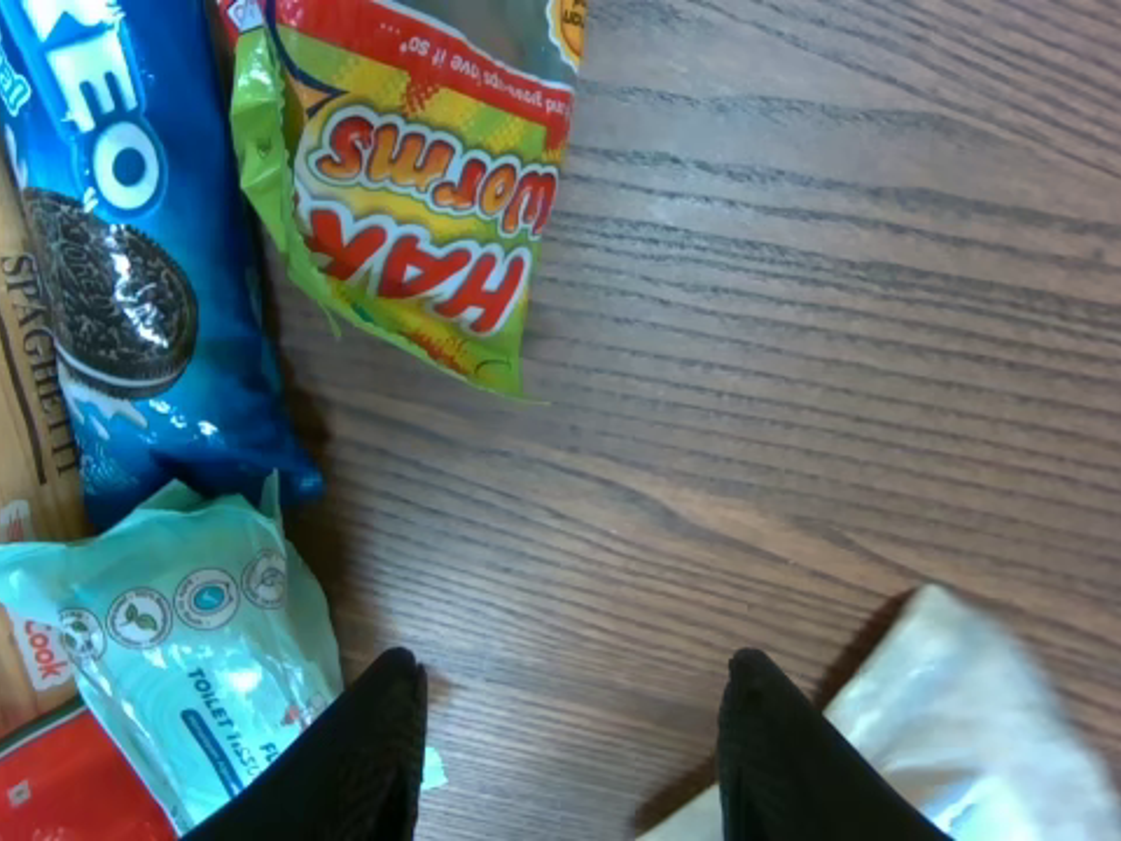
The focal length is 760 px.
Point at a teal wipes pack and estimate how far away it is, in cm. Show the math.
Location: (183, 603)
Edge pixels: (80, 687), (280, 515)
Size in pixels = sqrt((280 - 80)^2 + (687 - 515)^2) = 264 px
Real size ≈ 6.1 cm
Distance = focal length * real size / size in pixels = 760 * 6.1 / 264 = 17.6 cm
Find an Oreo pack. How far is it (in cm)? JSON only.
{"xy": [96, 66], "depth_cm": 15.2}
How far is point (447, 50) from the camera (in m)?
0.135
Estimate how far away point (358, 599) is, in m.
0.231
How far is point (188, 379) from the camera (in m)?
0.173
